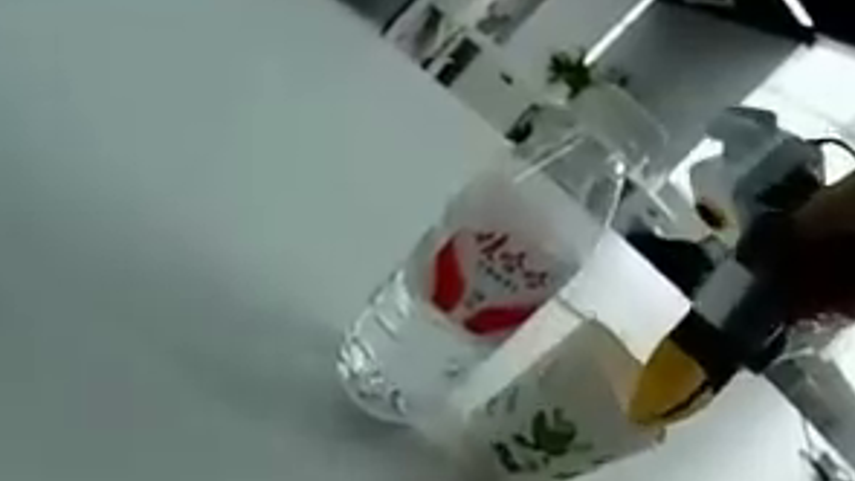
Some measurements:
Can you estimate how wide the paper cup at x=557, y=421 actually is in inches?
I'd say 2.3 in.
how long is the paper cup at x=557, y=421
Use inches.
It's about 3.6 in long.
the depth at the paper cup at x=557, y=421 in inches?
11.4 in, roughly.
